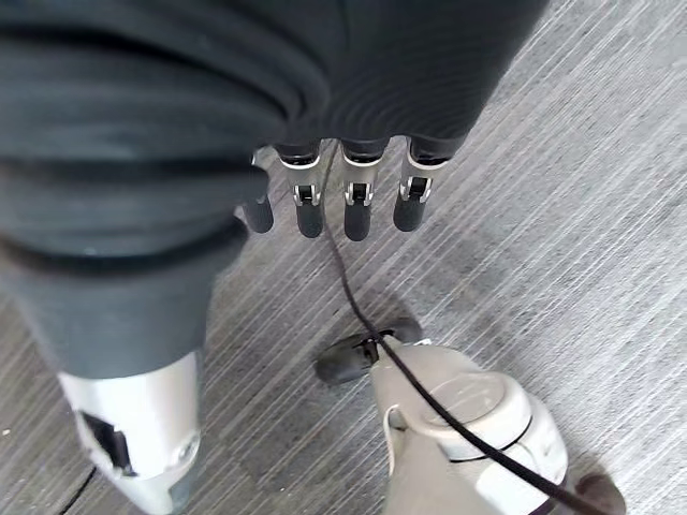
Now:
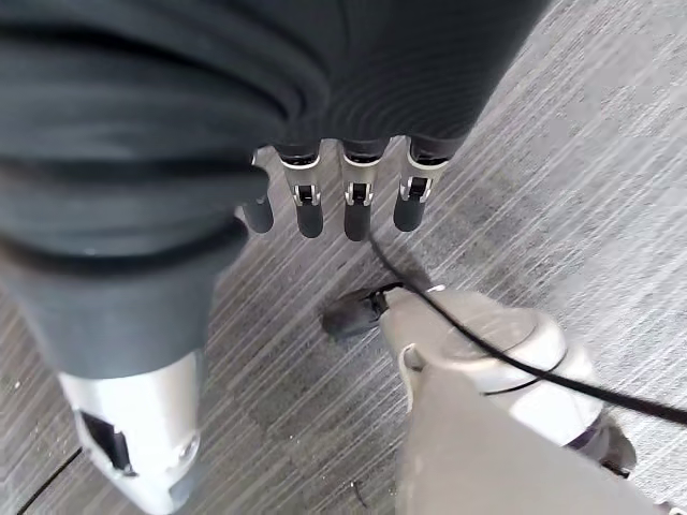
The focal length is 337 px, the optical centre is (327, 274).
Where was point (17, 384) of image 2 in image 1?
[6, 431]
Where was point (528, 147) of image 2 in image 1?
[508, 204]
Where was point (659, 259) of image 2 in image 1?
[636, 308]
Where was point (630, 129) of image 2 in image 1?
[601, 188]
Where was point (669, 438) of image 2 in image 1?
[659, 484]
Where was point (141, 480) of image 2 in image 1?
on the gripper
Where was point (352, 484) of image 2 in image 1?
out of view
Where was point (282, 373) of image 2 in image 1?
[275, 421]
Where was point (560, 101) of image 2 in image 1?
[535, 163]
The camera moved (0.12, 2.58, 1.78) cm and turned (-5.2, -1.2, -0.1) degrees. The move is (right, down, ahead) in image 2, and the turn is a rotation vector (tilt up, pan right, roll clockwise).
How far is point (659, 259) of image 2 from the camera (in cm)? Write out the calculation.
Same point in image 1: (636, 308)
Lens distortion: small
With the camera's turn undone = (636, 308) rotated by (5.2, 1.2, 0.1) degrees = (648, 278)
Disparity in y = 278 - 259 = 19 px
Pixels from centre = 278 - 274 = 4 px
Depth = (focal length * move down - pixels from centre * move ahead) / disparity = (337 * 2.58 - 4 * 1.78) / 19 = (869.46 - 7.12) / 19 = 862.34 / 19 = 45.4 cm
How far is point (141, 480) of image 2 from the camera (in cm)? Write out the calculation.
Same point in image 1: it moves with the camera, so can't triangulate
Estimated depth ≈ 6.4 cm
